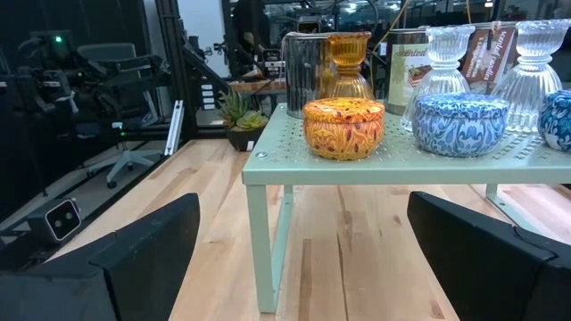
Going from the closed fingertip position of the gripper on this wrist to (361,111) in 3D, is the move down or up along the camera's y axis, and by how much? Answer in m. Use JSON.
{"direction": "up", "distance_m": 0.053}

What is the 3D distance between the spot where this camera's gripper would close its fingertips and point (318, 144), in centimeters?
10.7

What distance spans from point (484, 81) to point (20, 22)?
2781mm

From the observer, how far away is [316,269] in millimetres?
320

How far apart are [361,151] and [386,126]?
10.3cm

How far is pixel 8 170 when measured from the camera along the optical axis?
5.678 feet

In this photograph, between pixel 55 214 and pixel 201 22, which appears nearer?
pixel 55 214

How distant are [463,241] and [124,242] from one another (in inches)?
3.53

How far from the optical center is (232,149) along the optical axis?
683mm

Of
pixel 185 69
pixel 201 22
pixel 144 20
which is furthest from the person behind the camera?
pixel 144 20

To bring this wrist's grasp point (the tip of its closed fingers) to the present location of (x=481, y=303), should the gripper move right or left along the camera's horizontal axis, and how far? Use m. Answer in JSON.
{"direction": "right", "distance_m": 0.041}

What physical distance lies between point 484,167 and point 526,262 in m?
0.15

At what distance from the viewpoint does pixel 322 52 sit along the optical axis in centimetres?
29.6

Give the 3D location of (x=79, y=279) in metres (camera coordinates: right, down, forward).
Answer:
(-0.038, 0.021, 0.052)

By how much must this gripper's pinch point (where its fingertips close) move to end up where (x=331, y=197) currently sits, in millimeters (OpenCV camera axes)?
(57, 37, 347)

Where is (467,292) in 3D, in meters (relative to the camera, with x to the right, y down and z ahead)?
(0.050, 0.037, 0.080)

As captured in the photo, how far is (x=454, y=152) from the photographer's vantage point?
0.19 metres

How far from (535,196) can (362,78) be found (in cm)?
35.4

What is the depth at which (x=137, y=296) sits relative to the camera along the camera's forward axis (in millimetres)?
67

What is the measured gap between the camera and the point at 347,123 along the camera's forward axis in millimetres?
195

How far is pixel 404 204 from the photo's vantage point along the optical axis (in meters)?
0.43

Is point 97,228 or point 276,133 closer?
point 276,133

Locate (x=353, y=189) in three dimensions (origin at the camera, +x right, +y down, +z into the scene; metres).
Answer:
(0.107, 0.045, 0.476)

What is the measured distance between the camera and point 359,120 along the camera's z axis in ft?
0.64

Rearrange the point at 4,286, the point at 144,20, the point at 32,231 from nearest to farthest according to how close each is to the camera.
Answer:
the point at 4,286 → the point at 32,231 → the point at 144,20

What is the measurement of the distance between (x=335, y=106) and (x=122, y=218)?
38.5 cm
